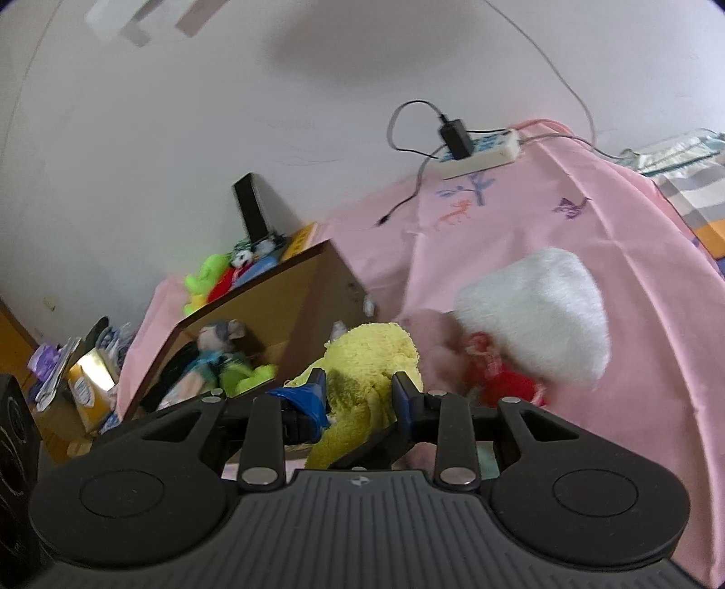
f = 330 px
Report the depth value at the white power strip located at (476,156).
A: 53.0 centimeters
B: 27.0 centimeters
A

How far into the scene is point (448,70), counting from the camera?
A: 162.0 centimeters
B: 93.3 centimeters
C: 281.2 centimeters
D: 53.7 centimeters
D

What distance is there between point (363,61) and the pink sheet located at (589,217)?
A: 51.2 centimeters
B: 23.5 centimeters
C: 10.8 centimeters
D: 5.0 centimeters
A

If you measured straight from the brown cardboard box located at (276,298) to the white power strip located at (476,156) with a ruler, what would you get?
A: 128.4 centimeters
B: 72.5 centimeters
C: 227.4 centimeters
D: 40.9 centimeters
D

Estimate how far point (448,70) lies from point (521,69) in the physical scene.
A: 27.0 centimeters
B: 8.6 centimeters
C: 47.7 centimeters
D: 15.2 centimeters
D

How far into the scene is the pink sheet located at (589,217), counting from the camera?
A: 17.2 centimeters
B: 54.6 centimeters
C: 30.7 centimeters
C

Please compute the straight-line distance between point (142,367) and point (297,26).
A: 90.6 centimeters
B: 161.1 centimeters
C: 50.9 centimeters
A

